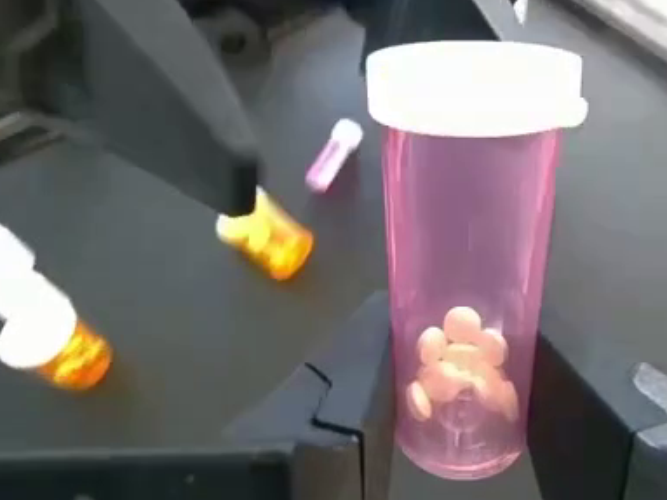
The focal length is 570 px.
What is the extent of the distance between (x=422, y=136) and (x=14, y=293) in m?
0.45

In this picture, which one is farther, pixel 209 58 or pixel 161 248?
pixel 161 248

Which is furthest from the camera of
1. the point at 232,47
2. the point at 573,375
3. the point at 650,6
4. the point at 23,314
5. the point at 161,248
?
the point at 650,6

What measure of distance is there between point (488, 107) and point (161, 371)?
43.4 centimetres

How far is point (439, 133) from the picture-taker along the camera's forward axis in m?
0.07

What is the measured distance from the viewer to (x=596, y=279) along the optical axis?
0.43m

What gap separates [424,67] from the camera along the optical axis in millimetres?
70

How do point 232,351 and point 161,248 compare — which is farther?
point 161,248

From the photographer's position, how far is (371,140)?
1.797ft

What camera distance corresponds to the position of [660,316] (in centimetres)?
40.0

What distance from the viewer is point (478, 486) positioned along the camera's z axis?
0.37m

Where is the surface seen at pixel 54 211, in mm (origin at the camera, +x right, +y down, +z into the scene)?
(-257, -37, 567)

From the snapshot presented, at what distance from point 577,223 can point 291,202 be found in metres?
0.25

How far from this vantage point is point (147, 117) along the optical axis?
0.302 feet

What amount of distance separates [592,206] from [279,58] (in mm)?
375

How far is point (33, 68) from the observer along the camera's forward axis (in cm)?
11.3

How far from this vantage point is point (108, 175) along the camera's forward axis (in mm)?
583

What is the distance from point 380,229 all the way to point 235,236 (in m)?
0.12

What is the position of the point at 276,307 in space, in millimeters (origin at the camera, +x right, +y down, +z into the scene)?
(-44, 46, 467)

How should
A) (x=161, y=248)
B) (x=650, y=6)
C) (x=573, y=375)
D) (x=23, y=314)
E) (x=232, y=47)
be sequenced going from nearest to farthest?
(x=573, y=375), (x=232, y=47), (x=23, y=314), (x=161, y=248), (x=650, y=6)

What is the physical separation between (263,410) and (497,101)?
4.4 centimetres

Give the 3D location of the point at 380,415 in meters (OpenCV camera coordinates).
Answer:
(0.007, 0.022, 0.078)

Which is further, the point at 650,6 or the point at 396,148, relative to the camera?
the point at 650,6
